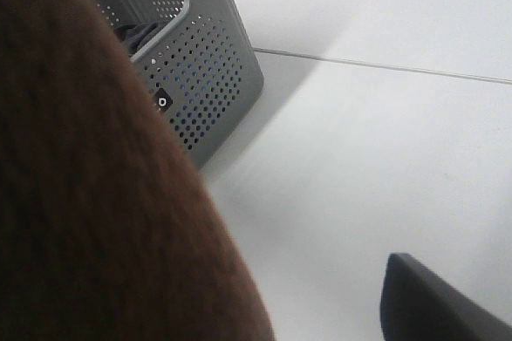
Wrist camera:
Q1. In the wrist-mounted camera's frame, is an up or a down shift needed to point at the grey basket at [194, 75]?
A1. up

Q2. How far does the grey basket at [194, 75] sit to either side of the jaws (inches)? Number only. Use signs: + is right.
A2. -2.2

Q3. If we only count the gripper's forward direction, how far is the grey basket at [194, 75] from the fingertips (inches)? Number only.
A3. 10.6

